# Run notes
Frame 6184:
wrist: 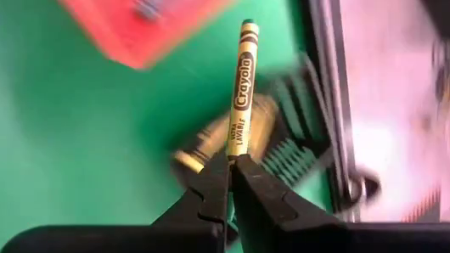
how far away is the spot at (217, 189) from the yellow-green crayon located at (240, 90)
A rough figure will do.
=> 2 in
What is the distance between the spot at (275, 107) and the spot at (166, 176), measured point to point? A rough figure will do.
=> 5 in
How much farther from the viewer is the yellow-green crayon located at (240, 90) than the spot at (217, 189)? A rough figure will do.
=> 2 in
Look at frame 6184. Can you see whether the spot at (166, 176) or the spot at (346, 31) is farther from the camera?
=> the spot at (346, 31)
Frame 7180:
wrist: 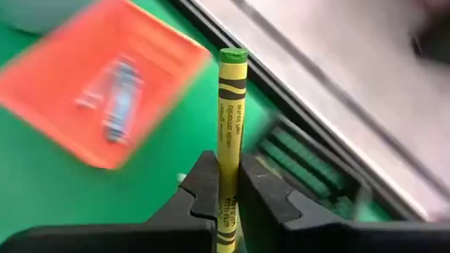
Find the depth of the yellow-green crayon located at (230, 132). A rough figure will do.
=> 4 in
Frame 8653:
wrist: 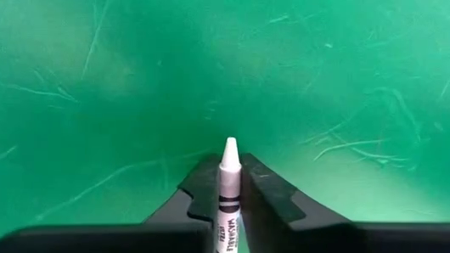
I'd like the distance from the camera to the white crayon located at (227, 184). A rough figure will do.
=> 4 in
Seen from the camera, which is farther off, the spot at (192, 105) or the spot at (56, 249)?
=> the spot at (192, 105)
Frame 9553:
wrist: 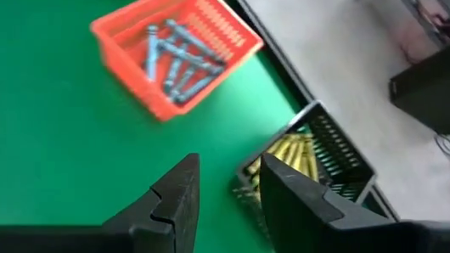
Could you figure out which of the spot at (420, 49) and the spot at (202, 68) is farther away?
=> the spot at (420, 49)
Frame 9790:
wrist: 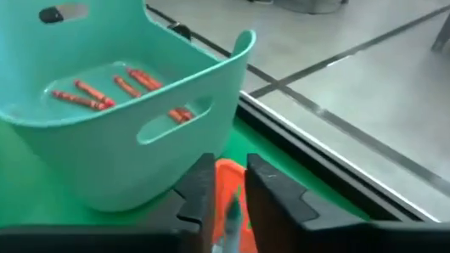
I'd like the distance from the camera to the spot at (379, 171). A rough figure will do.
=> 54 in
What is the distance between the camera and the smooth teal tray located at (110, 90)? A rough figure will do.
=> 14 in
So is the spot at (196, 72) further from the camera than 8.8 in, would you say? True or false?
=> true
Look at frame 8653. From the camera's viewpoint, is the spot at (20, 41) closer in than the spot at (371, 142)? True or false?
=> true
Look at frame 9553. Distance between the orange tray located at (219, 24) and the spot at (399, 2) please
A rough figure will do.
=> 134 in
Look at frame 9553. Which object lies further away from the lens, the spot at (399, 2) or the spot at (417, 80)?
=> the spot at (399, 2)
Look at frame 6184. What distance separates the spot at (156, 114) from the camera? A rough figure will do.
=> 10 in
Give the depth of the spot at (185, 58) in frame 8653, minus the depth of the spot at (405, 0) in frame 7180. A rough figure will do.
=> -86 in
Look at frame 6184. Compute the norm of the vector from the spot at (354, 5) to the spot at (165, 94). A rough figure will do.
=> 66 in
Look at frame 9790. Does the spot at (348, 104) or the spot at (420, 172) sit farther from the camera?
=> the spot at (348, 104)
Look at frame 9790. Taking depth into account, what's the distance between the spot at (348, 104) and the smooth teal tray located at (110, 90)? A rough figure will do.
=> 67 in
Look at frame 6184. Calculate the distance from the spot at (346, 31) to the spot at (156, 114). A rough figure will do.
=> 64 in
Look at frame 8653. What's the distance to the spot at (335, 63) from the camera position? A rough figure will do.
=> 4 in
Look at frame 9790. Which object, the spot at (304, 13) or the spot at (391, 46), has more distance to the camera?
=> the spot at (304, 13)
